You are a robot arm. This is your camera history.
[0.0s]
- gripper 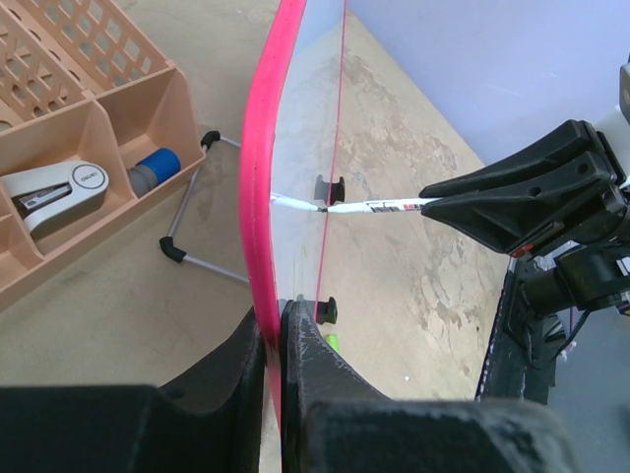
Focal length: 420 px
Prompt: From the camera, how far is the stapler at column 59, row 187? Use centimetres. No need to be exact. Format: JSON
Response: {"answer_cm": 27}

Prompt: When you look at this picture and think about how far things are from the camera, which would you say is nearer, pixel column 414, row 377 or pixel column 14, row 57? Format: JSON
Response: {"answer": "pixel column 14, row 57"}

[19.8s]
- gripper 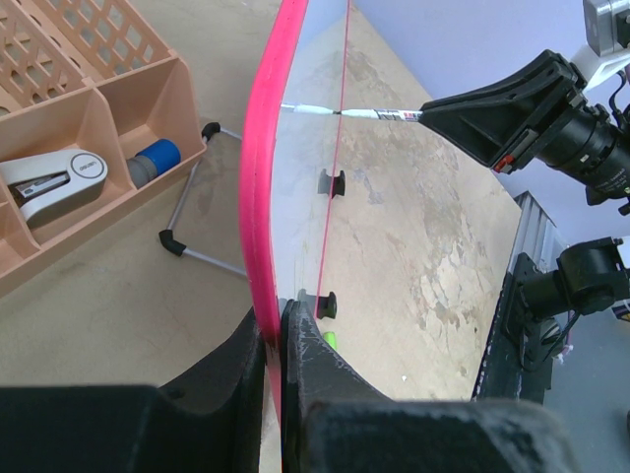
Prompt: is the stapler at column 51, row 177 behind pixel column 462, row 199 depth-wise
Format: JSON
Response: {"answer": false}

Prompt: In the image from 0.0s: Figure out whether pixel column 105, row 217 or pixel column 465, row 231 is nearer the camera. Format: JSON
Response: {"answer": "pixel column 105, row 217"}

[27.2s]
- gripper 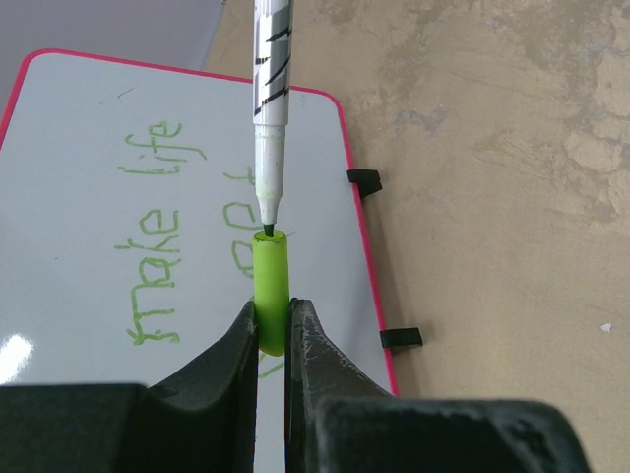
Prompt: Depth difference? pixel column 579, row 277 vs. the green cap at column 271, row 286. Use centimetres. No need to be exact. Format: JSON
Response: {"answer_cm": 16}

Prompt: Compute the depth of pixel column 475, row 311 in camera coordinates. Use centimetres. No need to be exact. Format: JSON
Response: {"answer_cm": 32}

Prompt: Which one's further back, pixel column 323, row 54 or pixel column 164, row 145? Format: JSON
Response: {"answer": "pixel column 323, row 54"}

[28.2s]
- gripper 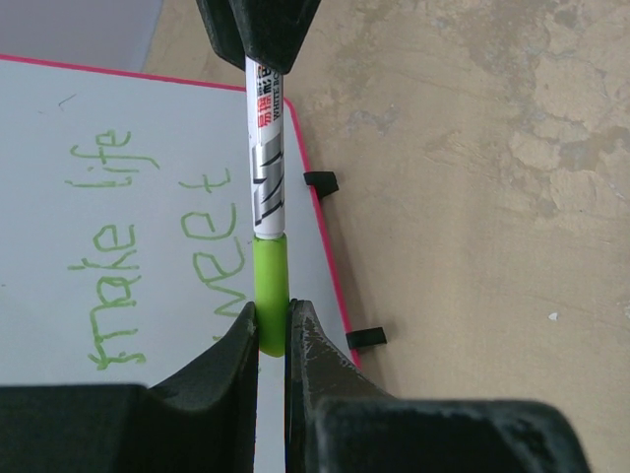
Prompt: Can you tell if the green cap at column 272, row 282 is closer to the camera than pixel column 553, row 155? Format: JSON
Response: {"answer": true}

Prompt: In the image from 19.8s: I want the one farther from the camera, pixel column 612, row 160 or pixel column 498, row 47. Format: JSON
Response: {"answer": "pixel column 498, row 47"}

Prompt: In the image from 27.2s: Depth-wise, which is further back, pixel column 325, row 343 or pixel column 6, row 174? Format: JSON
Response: {"answer": "pixel column 6, row 174"}

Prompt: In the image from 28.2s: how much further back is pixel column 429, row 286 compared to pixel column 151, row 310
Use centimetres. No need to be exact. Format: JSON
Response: {"answer_cm": 6}

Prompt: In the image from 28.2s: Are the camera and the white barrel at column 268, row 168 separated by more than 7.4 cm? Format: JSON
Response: {"answer": true}

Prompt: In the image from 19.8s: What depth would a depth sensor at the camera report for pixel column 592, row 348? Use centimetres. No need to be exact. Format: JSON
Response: {"answer_cm": 75}

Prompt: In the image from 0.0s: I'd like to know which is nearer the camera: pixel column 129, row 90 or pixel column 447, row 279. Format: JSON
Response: {"answer": "pixel column 129, row 90"}

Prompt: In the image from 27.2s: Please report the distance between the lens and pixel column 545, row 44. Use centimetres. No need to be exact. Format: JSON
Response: {"answer_cm": 37}

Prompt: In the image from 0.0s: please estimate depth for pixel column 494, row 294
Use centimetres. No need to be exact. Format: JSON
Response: {"answer_cm": 64}

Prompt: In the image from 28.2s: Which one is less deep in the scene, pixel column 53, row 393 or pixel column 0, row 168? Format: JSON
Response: {"answer": "pixel column 53, row 393"}

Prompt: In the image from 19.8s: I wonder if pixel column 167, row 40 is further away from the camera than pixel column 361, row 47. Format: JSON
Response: {"answer": false}

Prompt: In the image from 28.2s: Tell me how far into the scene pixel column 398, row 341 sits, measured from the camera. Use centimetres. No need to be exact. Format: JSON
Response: {"answer_cm": 34}

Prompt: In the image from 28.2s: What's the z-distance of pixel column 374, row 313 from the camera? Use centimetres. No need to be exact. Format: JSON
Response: {"answer_cm": 36}

